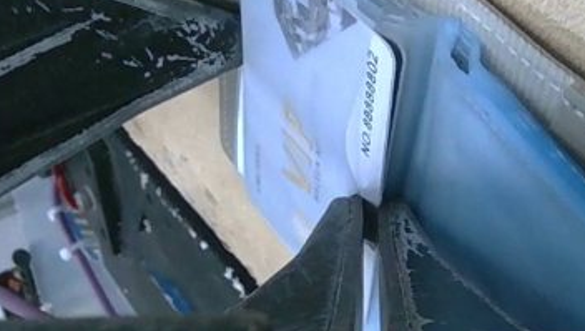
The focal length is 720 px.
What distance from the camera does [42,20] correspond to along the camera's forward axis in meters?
0.16

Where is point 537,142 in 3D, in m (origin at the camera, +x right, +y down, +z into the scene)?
(0.037, -0.003, 0.106)

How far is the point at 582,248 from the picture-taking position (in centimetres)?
10.4

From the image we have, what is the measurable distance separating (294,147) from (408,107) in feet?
0.15

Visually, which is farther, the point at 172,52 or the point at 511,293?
the point at 172,52

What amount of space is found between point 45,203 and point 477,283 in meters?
0.49

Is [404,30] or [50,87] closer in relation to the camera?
[404,30]

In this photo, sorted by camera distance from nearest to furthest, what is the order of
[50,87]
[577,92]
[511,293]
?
[577,92]
[511,293]
[50,87]

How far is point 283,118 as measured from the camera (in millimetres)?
164

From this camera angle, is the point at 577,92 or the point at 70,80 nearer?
the point at 577,92

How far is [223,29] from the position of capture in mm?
169

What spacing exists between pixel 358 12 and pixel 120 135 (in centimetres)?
23.1

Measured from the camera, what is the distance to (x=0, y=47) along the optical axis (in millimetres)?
157

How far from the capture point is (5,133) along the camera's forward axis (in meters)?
0.17

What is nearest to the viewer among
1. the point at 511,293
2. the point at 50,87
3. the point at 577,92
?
the point at 577,92

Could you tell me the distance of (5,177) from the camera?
0.531ft

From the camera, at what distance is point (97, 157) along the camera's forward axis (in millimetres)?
350

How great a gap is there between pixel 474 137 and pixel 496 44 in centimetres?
1.7

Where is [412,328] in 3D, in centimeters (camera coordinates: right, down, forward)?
(1.3, 1.8, 8.0)

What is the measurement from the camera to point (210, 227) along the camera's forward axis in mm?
281

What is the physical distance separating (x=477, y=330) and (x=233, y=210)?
0.575 feet

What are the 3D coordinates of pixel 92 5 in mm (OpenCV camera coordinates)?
(-43, -35, 159)

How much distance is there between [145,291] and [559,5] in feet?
1.05
